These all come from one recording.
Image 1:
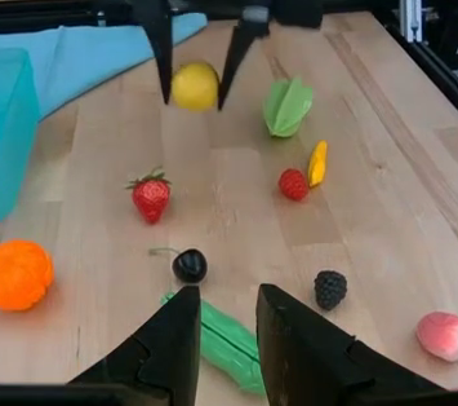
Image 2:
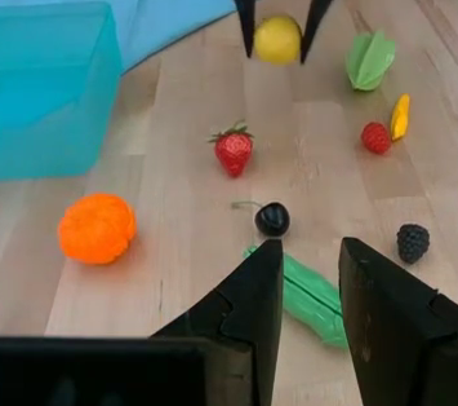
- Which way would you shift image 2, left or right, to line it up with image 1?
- Left
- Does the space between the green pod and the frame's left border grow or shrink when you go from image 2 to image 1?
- Shrink
